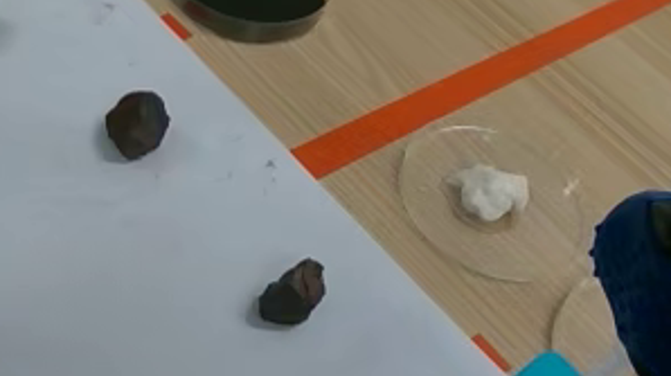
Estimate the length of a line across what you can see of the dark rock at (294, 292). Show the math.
Actual size: about 2.9 cm
Opposite edges: (271, 322), (318, 262)
Size in the image = sqrt((318 - 271)^2 + (322 - 262)^2) = 76 px
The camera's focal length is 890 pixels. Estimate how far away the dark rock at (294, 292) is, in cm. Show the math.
Depth = focal length * actual size / size in the image = 890 * 2.9 / 76 = 34.0 cm
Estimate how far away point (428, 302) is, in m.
0.363
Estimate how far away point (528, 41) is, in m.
0.498
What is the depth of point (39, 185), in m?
0.351
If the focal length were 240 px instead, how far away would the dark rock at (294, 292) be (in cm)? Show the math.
Depth = focal length * actual size / size in the image = 240 * 2.9 / 76 = 9.2 cm
